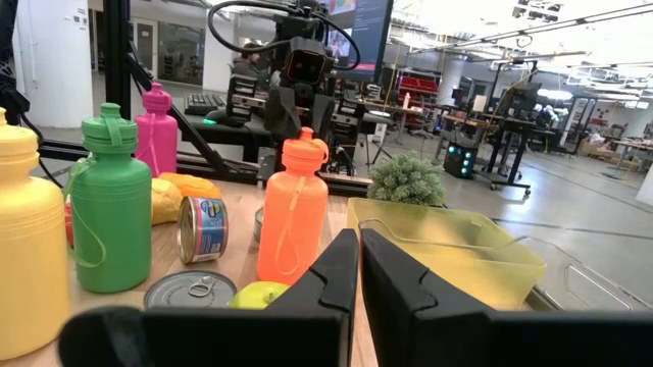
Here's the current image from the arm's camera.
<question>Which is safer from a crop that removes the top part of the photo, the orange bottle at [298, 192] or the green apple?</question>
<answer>the green apple</answer>
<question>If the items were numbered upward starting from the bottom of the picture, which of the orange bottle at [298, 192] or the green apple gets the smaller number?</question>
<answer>the green apple</answer>
